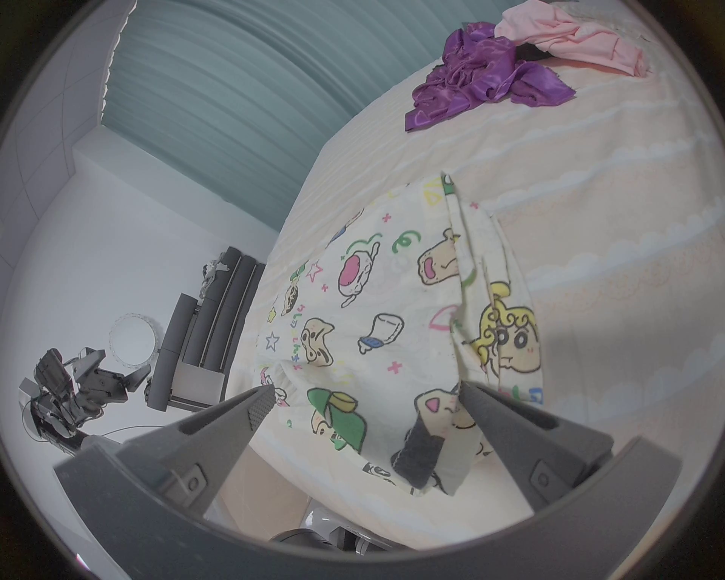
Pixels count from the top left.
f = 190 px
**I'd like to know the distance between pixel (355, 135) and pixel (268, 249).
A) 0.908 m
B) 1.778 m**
B)

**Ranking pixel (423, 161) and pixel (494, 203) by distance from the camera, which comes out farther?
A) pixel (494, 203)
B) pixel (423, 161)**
B)

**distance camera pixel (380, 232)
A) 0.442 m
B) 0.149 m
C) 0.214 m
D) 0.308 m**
B)

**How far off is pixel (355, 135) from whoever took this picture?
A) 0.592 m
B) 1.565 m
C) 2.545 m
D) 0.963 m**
A)

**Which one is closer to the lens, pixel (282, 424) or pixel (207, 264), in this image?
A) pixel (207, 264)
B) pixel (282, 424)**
B)

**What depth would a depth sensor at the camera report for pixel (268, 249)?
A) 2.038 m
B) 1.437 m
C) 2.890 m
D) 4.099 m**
A)

